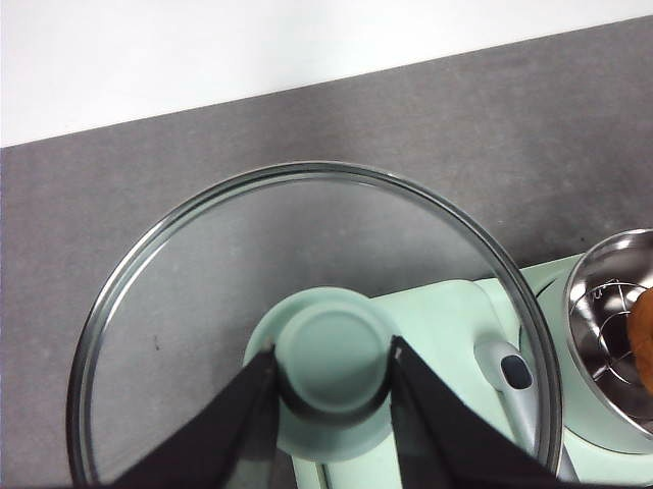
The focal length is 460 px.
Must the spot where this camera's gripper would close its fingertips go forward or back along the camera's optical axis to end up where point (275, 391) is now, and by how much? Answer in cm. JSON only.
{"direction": "back", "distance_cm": 2.0}

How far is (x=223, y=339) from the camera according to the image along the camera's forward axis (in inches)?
18.06

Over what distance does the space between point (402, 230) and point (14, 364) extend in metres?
0.41

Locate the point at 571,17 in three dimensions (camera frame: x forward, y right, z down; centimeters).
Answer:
(62.0, 31.7, -30.4)

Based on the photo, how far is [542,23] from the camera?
616 millimetres

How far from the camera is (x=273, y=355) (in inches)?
4.40

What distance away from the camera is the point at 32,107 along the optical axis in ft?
1.68

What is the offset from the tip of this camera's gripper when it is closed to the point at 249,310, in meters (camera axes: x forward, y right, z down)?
(0.347, -0.087, 0.037)

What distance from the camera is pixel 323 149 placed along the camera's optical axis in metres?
0.56

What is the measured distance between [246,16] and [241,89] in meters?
0.10

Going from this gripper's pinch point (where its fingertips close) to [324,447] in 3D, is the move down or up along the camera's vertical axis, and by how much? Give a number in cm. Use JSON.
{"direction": "down", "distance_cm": 2.0}

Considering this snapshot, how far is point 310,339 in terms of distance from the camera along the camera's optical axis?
11.2cm

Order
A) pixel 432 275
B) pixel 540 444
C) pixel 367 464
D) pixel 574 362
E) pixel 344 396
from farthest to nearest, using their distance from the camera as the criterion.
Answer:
pixel 432 275, pixel 367 464, pixel 574 362, pixel 540 444, pixel 344 396

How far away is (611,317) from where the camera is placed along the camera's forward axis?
371 mm

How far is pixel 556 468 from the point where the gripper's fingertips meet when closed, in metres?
0.08

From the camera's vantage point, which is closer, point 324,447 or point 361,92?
point 324,447

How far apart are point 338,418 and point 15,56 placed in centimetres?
51.4

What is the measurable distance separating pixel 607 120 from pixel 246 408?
24.63 inches

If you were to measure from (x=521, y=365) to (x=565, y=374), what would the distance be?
1.41 inches

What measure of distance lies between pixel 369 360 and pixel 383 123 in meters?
0.50

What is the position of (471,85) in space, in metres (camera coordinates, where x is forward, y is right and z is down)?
(0.595, 0.176, -0.205)

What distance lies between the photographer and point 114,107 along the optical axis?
0.55 metres

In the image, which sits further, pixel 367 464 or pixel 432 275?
pixel 432 275

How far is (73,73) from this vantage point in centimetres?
48.8

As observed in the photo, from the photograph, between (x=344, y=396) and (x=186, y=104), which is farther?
(x=186, y=104)

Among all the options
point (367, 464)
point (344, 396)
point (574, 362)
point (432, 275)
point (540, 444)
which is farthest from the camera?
point (432, 275)

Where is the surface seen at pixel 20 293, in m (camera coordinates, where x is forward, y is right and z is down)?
(0.477, -0.321, 0.050)
